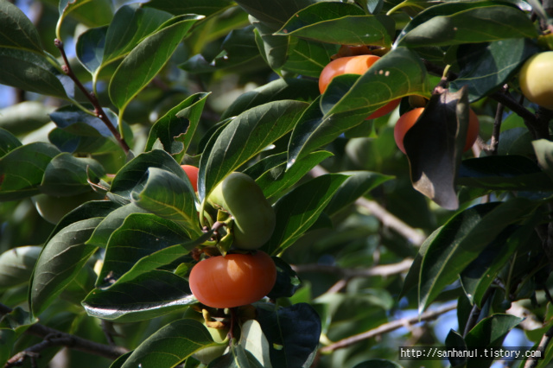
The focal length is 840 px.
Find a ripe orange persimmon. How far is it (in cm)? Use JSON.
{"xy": [232, 279], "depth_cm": 63.0}
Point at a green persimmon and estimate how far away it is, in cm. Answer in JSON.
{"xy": [245, 210], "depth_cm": 62.8}
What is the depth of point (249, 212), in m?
0.629
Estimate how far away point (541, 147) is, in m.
0.575
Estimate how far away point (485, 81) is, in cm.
59.0
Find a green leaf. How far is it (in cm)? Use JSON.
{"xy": [357, 99], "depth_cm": 57.2}
